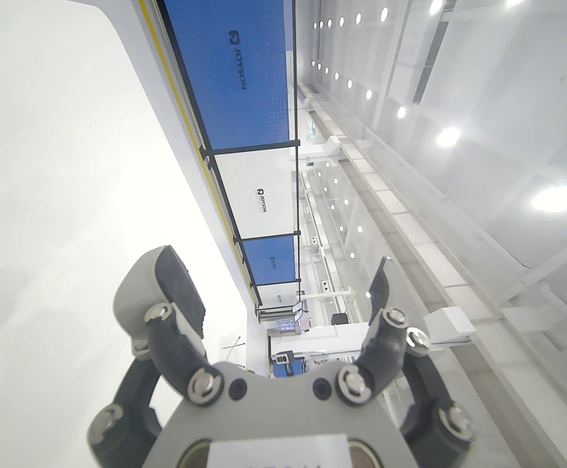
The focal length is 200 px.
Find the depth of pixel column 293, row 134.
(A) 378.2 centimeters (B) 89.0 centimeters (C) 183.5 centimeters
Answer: C
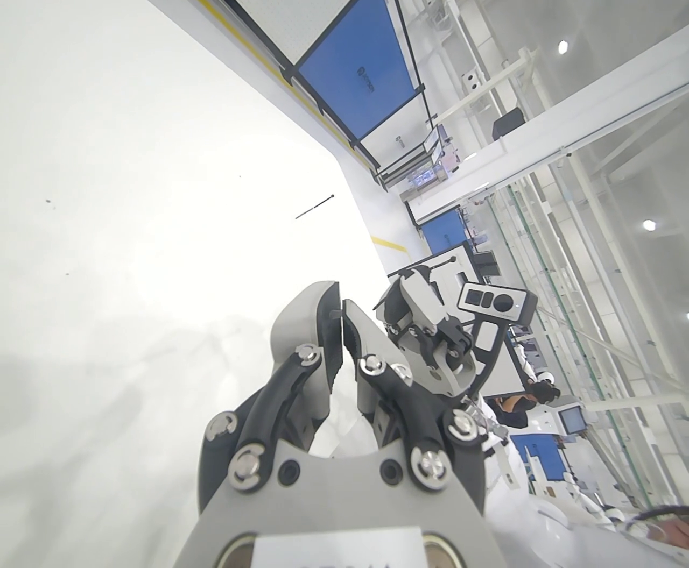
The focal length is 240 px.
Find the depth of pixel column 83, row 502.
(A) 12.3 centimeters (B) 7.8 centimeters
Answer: A
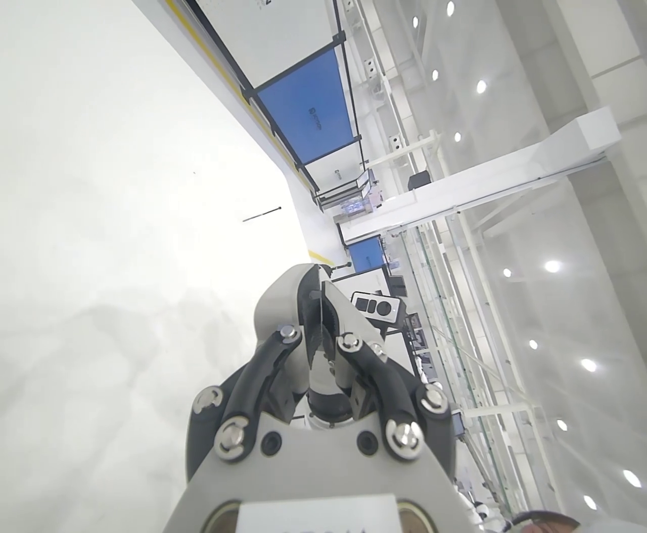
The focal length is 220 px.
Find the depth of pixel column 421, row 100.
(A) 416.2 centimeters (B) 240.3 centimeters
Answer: A
